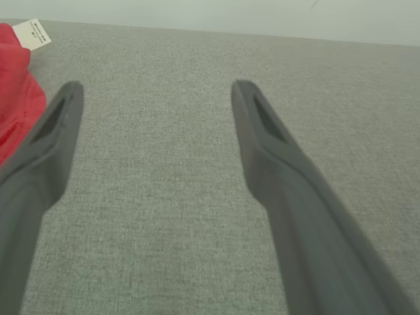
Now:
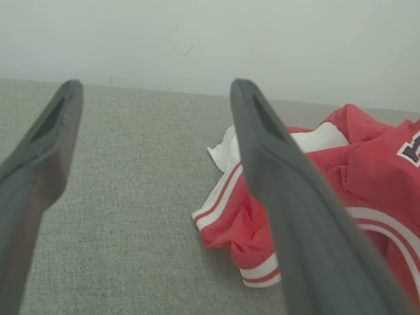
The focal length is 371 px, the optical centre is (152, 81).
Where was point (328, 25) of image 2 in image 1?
out of view
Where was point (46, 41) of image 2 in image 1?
out of view
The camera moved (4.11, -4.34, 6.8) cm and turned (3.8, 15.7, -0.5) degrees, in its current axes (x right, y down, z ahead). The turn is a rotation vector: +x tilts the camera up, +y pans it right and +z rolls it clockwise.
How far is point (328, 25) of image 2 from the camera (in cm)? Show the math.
Same point in image 1: out of view, so can't triangulate
Estimated depth ≈ 65.7 cm
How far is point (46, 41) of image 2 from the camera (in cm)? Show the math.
Same point in image 1: out of view, so can't triangulate
Estimated depth ≈ 56.8 cm
